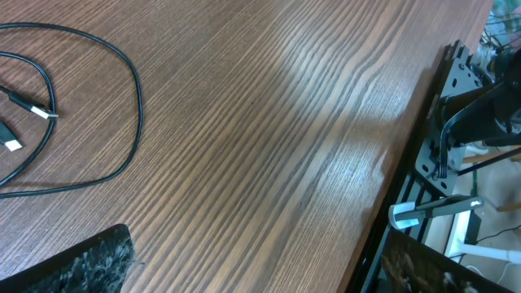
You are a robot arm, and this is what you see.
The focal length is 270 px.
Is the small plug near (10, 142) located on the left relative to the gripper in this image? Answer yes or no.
Yes

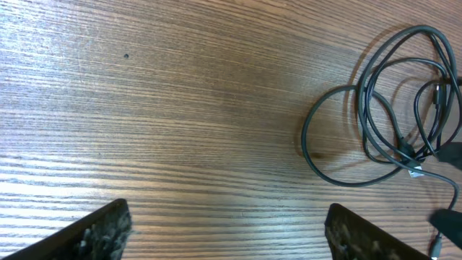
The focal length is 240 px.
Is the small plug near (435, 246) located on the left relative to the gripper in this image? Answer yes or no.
No

